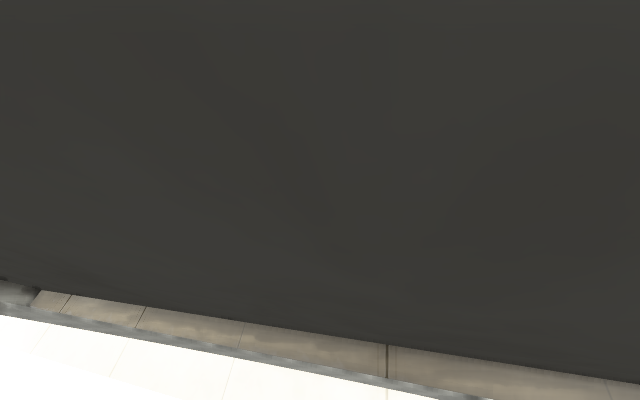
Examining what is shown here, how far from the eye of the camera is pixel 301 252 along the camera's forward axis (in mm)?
271

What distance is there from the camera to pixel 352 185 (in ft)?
0.521

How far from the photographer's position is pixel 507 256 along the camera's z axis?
0.202 m

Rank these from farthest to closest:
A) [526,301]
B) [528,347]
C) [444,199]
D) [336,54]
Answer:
1. [528,347]
2. [526,301]
3. [444,199]
4. [336,54]

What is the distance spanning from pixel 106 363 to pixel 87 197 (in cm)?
138.7

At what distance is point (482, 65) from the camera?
89 mm

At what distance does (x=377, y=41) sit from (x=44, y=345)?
6.758 ft

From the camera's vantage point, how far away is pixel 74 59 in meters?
0.115

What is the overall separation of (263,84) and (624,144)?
16.0 centimetres

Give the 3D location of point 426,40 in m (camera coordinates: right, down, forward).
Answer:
(0.038, -0.056, 0.085)

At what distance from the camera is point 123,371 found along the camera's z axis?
107.9cm

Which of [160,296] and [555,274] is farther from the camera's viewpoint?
[160,296]

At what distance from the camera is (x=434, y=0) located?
0.076 meters

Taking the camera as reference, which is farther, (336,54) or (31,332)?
(31,332)

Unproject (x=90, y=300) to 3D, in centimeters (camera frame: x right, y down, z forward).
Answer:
(-130.0, 56.9, 136.8)

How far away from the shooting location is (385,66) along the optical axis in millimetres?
95

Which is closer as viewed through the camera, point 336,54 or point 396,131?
point 336,54

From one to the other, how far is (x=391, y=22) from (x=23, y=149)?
278 mm

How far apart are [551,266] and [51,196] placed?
0.487 m

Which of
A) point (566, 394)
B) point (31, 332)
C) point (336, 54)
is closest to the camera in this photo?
point (336, 54)

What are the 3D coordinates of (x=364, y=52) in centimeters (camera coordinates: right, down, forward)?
(1.7, -5.6, 9.2)

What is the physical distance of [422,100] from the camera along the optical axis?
10.4cm

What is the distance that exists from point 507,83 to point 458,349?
0.823 meters
